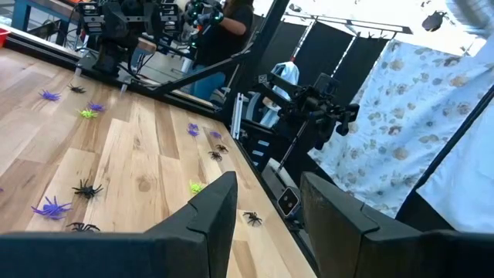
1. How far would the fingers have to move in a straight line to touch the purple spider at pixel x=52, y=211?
11.0 inches away.
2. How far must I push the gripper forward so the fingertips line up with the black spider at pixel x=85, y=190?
6.9 inches ahead.
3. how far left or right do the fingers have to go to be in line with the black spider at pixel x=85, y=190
It comes to 8.6 inches to the left.
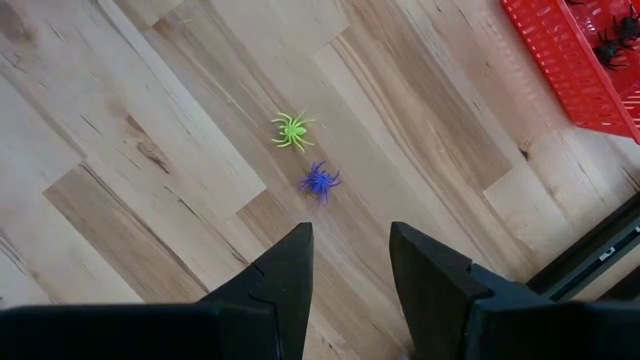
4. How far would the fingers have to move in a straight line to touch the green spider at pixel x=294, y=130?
6.1 inches away.
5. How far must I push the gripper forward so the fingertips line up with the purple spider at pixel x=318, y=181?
5.6 inches ahead.
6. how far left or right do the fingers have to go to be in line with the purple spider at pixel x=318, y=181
It comes to 0.6 inches to the left.
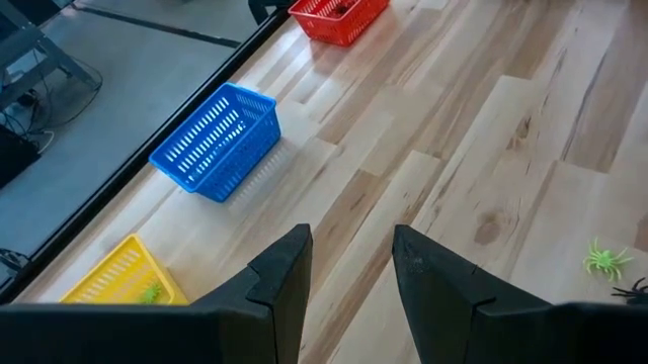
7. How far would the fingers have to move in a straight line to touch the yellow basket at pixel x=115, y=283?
14.4 inches away.
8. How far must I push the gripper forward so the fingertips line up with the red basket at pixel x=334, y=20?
17.0 inches ahead.
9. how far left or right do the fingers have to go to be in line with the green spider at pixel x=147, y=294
It comes to 8.5 inches to the left.
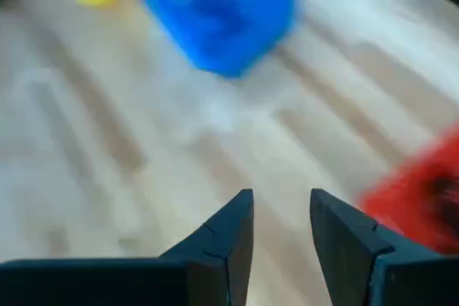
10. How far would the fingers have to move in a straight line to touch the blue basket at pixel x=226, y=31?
9.9 inches away.
